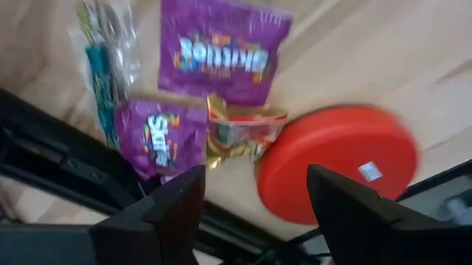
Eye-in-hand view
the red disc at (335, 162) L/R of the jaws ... Right.
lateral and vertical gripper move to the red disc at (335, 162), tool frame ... Right by 7.0 cm, down by 3.3 cm.
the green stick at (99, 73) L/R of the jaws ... Left.
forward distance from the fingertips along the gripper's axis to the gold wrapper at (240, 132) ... 7.0 cm.
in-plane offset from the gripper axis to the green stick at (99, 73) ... Left by 10.5 cm, up by 3.9 cm.
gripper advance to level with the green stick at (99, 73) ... 7.0 cm.
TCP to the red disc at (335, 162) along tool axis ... 7.9 cm.
